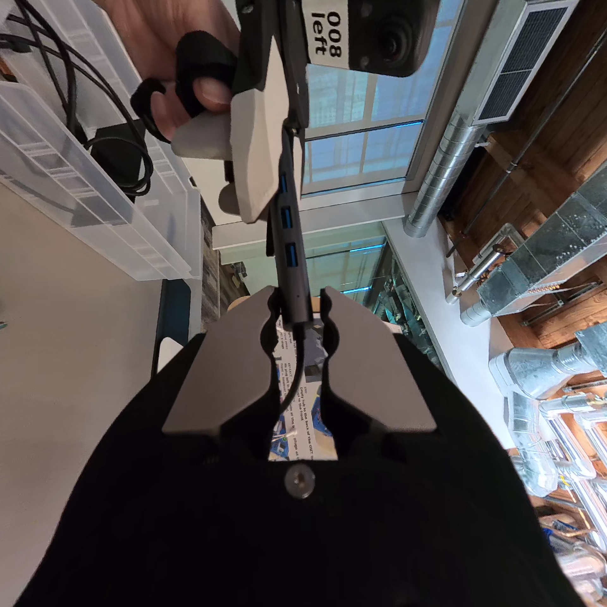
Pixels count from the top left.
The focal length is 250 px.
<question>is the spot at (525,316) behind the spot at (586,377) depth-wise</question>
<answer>yes</answer>
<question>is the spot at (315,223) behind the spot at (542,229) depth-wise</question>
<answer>yes</answer>
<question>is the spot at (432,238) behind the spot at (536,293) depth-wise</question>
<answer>yes</answer>
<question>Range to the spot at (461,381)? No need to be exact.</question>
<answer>8 ft</answer>
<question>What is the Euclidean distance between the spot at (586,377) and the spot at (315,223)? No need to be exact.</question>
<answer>11 ft</answer>
